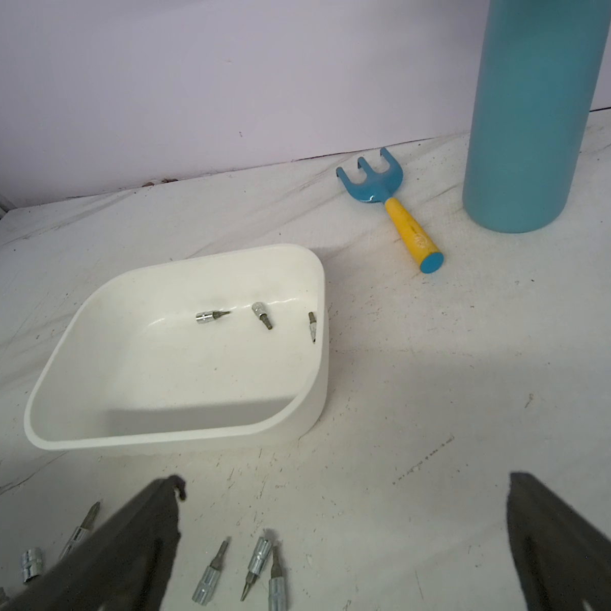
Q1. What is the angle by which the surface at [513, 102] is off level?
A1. roughly 87 deg

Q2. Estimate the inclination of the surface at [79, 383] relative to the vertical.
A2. roughly 7 deg

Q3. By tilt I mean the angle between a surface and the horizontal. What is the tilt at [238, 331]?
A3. roughly 2 deg

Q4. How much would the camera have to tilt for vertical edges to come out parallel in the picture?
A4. roughly 49 deg

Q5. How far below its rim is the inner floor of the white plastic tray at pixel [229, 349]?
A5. roughly 6.3 centimeters

